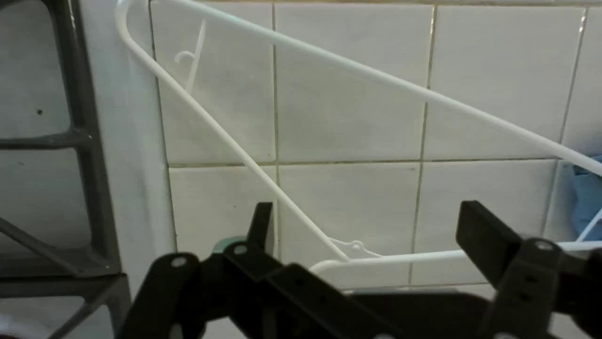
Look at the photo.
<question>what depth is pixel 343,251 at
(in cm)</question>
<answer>~28.2 cm</answer>
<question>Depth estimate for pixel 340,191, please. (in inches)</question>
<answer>~10.6 in</answer>
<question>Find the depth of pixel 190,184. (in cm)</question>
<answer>~25.9 cm</answer>
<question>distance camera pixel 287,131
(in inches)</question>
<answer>~10.0 in</answer>
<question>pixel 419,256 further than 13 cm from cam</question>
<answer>Yes</answer>
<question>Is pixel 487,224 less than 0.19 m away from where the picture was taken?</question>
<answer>Yes</answer>
